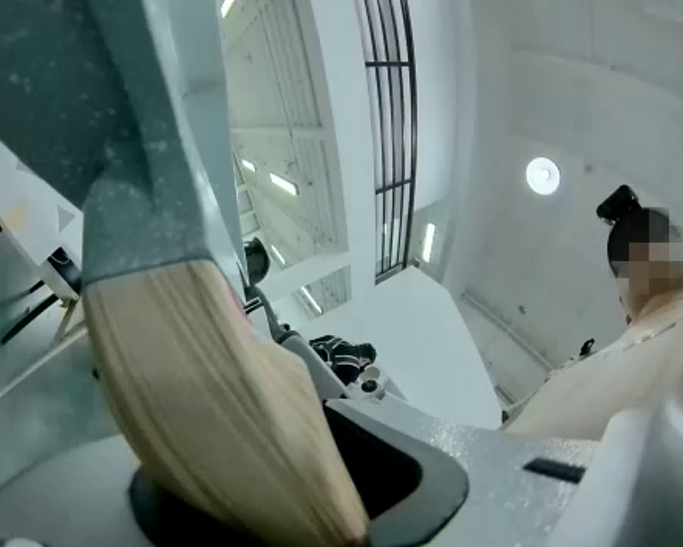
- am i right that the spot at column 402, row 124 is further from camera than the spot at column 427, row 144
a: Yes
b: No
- b: No
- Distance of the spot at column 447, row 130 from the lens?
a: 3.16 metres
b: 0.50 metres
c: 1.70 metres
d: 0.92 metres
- a: 3.16 metres
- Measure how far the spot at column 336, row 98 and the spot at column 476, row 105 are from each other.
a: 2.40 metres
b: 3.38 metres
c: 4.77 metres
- a: 2.40 metres
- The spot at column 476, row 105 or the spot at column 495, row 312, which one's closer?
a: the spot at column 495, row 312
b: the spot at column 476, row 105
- b: the spot at column 476, row 105
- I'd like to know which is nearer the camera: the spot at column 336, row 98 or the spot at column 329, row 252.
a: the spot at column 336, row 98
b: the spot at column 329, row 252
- a: the spot at column 336, row 98
